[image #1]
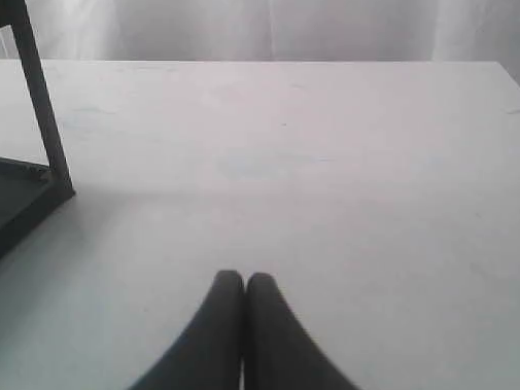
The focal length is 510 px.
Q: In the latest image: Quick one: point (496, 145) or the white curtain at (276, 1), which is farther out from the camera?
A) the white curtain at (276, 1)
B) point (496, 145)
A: A
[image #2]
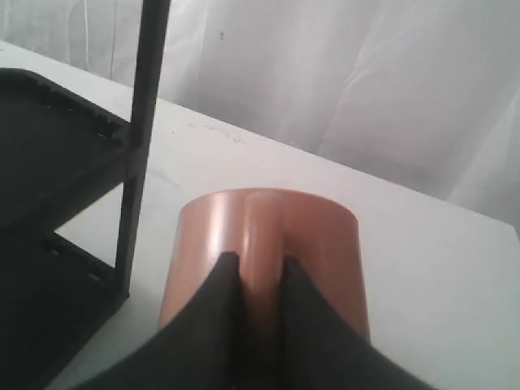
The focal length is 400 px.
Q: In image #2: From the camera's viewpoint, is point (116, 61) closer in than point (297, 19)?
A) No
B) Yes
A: A
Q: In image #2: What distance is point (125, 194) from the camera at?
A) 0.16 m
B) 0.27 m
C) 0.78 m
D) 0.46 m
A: B
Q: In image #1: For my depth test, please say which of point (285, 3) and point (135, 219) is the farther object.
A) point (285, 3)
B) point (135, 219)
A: A
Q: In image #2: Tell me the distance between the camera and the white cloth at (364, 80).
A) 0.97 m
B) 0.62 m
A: B
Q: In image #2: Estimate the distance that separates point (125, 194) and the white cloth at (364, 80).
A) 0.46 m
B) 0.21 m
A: A
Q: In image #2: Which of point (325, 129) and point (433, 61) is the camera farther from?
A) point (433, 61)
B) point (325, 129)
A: B
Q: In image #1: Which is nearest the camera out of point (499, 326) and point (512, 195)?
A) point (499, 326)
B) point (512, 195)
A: A
